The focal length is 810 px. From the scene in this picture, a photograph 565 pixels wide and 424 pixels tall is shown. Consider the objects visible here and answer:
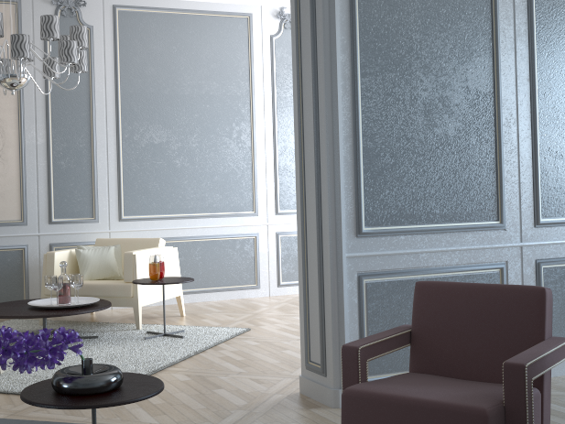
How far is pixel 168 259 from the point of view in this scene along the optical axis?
20.2ft

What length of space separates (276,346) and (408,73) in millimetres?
2049

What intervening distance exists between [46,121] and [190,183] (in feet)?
4.42

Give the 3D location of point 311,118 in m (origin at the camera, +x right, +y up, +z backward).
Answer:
(0.13, 0.42, -3.67)

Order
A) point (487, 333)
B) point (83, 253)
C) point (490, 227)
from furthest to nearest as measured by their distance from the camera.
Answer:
point (83, 253)
point (490, 227)
point (487, 333)

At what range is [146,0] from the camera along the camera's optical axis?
691cm

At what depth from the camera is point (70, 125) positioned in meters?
6.64

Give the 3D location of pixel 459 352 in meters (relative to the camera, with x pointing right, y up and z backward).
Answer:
(0.58, -0.46, -2.72)

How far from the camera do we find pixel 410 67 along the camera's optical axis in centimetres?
373

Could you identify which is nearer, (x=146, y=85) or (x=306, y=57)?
(x=306, y=57)

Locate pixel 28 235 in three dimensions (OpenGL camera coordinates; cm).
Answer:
(-206, -19, -650)

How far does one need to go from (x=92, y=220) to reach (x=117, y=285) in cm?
116

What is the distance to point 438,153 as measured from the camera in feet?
12.5

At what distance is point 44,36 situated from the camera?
15.7 ft

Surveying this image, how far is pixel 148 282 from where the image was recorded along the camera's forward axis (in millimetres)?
5267

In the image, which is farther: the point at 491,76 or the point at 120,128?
the point at 120,128

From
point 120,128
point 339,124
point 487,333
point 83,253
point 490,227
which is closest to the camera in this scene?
point 487,333

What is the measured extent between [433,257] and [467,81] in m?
0.85

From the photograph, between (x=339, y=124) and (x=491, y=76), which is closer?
(x=339, y=124)

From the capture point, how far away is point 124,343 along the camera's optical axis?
515 centimetres

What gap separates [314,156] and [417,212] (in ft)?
1.79

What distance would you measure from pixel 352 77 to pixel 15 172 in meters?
3.78

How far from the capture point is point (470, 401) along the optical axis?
2264 mm
